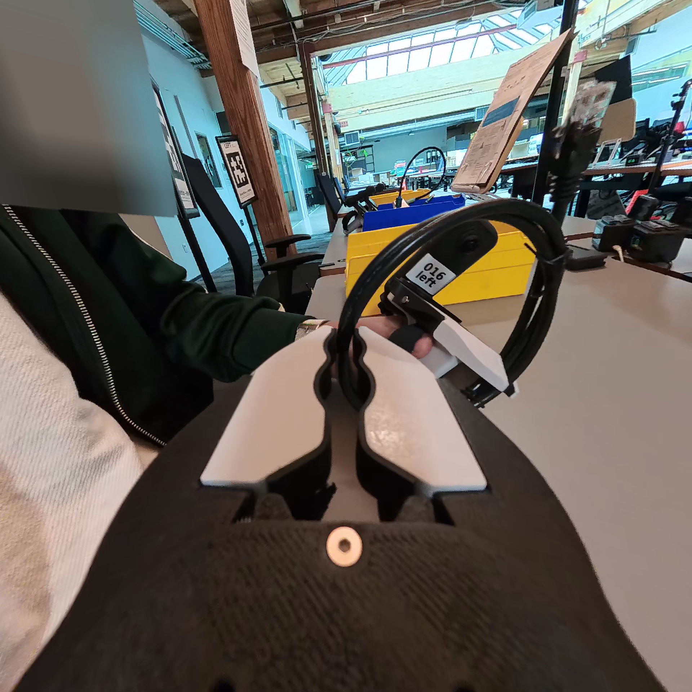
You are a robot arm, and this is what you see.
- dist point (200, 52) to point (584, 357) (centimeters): 658.4
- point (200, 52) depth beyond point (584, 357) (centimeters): 412.7
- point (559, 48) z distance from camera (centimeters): 86.8
